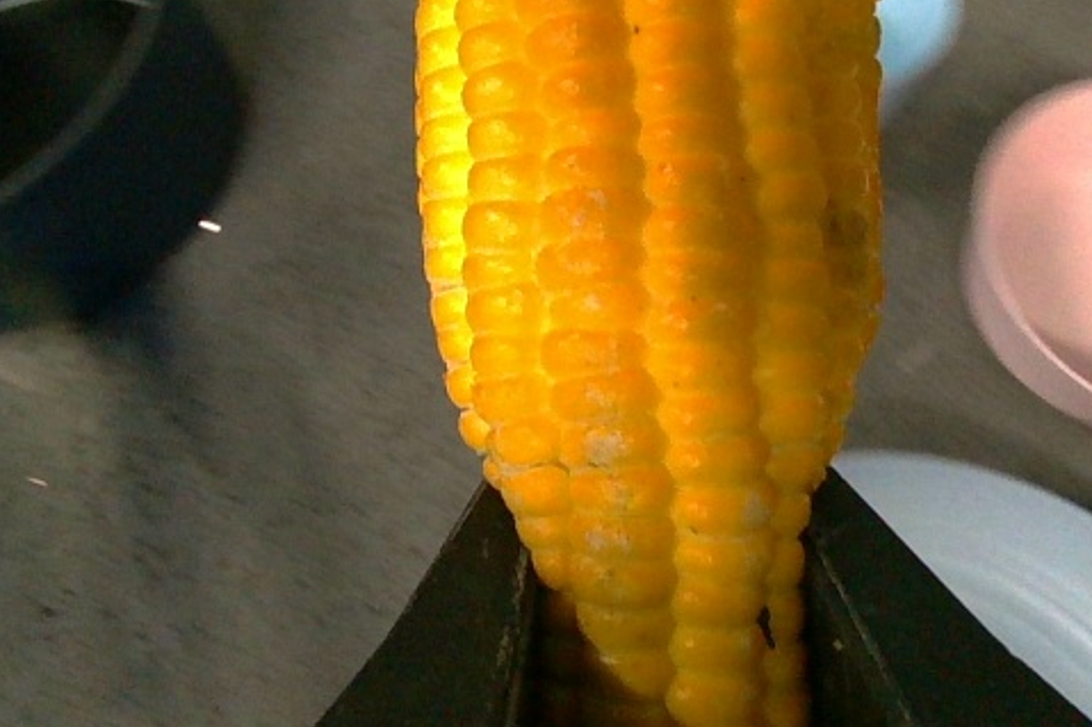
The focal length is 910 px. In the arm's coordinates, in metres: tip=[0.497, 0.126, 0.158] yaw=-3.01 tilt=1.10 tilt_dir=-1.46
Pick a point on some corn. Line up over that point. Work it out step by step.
Corn: pixel (646, 201)
Going straight down, the gripper lands at: (648, 439)
Error right in the picture ≈ -0.004 m
Error up in the picture ≈ 0.007 m
Picture right, in the arm's axes = (cos(yaw), sin(yaw)) = (cos(-3.01), sin(-3.01)) = (-0.991, -0.131)
Picture up, in the arm's axes = (-sin(yaw), cos(yaw)) = (0.131, -0.991)
Move = error right × picture right + error up × picture up = -0.004 × (-0.991, -0.131) + 0.007 × (0.131, -0.991) = (0.005, -0.006) m
Target = tip + move = (0.497, 0.126) + (0.005, -0.006) = (0.502, 0.120) m
Length of the move = √(0.005² + (-0.006)²) = 0.008 m
Lined up to begin with (within 0.02 m)? 0.008 < 0.02, so yes
